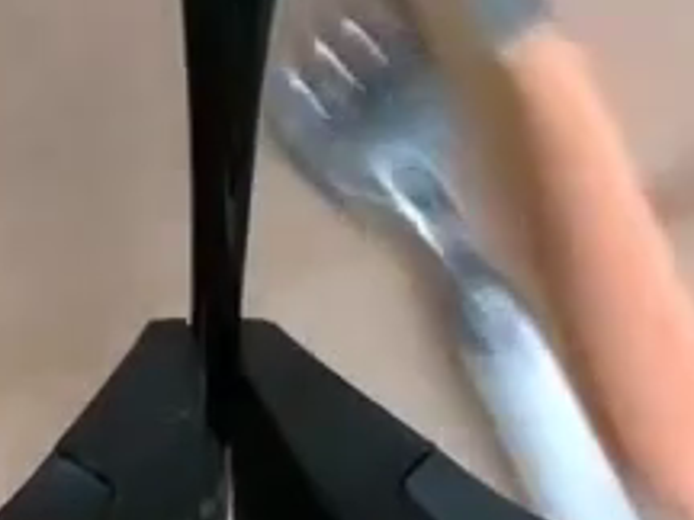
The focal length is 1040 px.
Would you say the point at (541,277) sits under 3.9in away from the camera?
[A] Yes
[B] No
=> B
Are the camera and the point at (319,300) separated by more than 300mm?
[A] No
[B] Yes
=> A
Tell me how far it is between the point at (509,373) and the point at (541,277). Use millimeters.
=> 18mm.
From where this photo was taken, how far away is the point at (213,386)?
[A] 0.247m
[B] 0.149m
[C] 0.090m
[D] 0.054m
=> C
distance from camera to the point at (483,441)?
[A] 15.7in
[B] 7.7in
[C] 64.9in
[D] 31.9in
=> B
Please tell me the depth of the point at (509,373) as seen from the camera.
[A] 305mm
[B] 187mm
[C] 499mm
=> B
